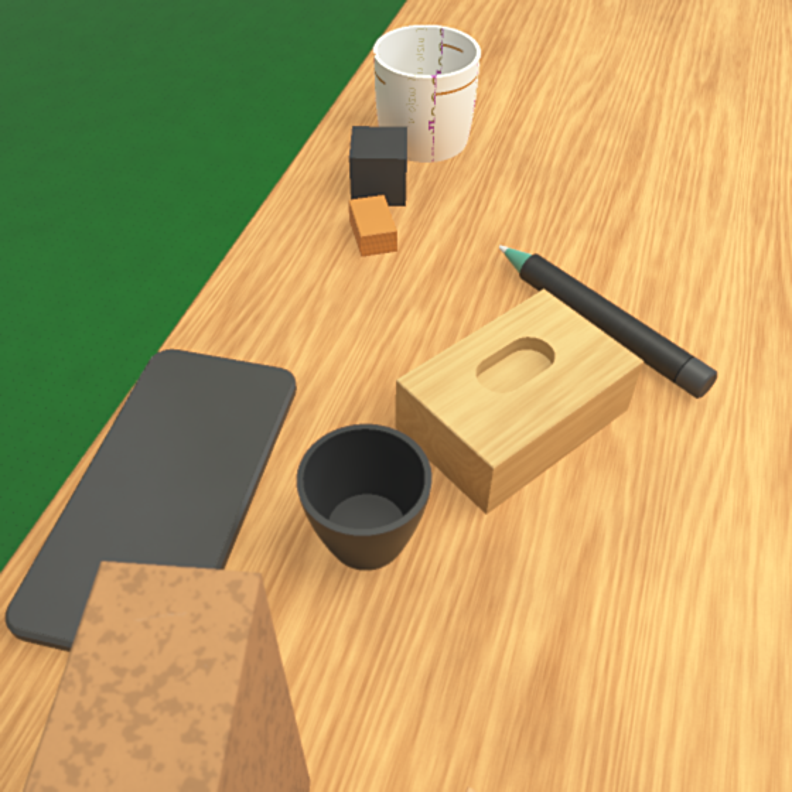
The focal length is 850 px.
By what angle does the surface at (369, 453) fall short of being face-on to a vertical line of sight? 79 degrees
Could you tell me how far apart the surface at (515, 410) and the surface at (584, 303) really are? 0.10 meters
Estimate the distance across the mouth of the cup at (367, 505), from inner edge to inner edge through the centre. 0.05 meters
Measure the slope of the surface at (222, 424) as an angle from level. 0 degrees
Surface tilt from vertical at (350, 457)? 11 degrees
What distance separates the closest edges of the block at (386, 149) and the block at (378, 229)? 0.01 meters
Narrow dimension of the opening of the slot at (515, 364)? 0.02 meters
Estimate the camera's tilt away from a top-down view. 41 degrees
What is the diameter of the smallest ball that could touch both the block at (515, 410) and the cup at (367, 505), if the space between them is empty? 0.02 meters
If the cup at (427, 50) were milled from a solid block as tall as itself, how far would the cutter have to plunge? 0.05 meters
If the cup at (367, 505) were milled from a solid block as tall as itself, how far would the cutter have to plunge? 0.03 meters
